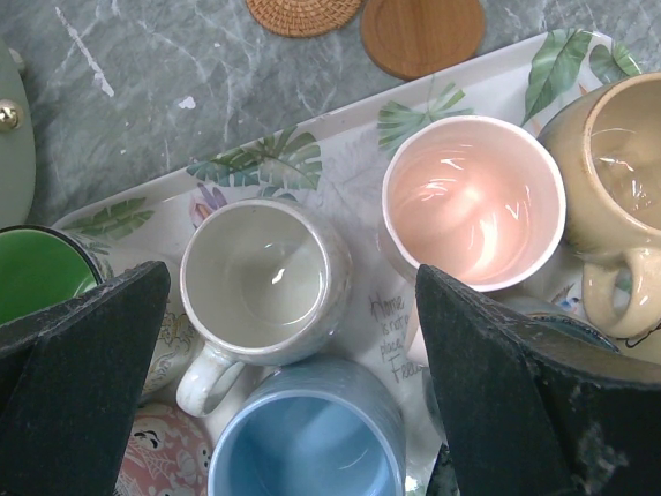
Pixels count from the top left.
Pushing it toward the image centre, which direction does the tan cup located at (613, 143) go: left or right?
A. left
B. right
-> A
If the wrist camera were remounted upside down, on which side of the gripper would the tan cup located at (613, 143) show up in its photos, left or right?
A. left
B. right
-> A
